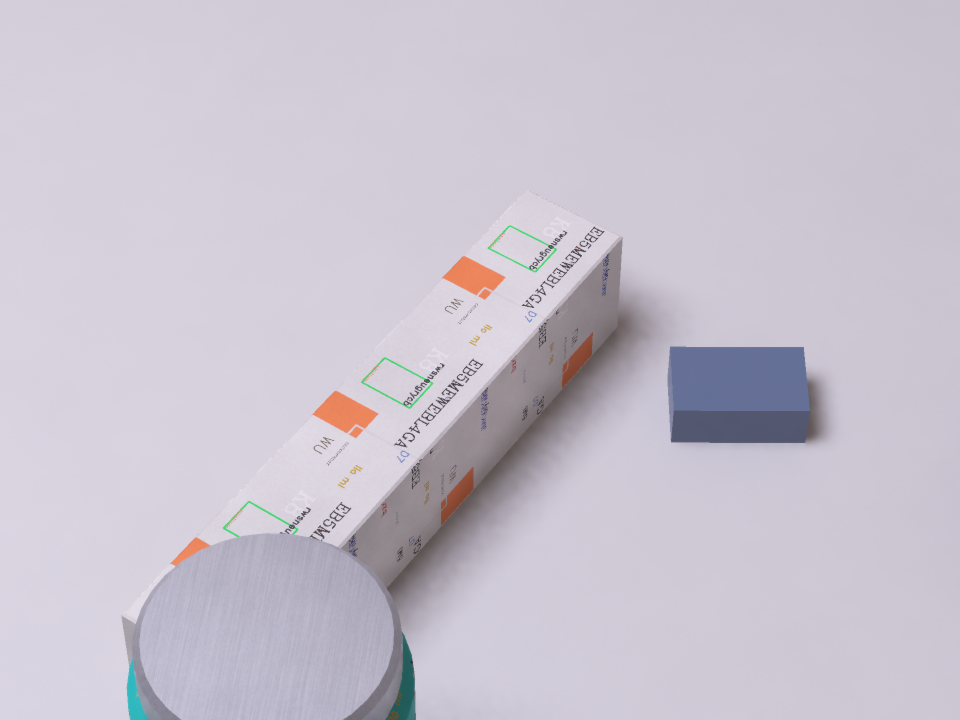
Q: Depth of the box seen at (436,396) from the viewer? (Unit: cm) Roughly is fine. Tell me briefly.
A: It's about 84 cm away.
Q: Please tell me whether the surface at (351,623) or the block seen at (738,395) is farther from the camera. Tell me briefly.
A: Farther: the block seen at (738,395)
Q: Which is closest to the camera between the surface at (289,679) and the surface at (403,610)? Tell me briefly.
A: The surface at (289,679) is in front.
Q: The box seen at (436,396) to the block seen at (738,395), how far? (Unit: cm) Roughly is fine. Tell me briefly.
A: They're about 10 cm apart.
Q: What depth does the camera see the surface at (174,259) at? (Unit: cm) Roughly is fine. Tell me briefly.
A: Roughly 94 cm.
Q: Say the depth of the surface at (674,514). (Unit: cm) Roughly is fine. Tell me briefly.
A: Around 87 cm.
Q: camera to the surface at (294,467) distance pls
(Unit: cm) Roughly is fine. Tell me briefly.
A: That's 83 cm.
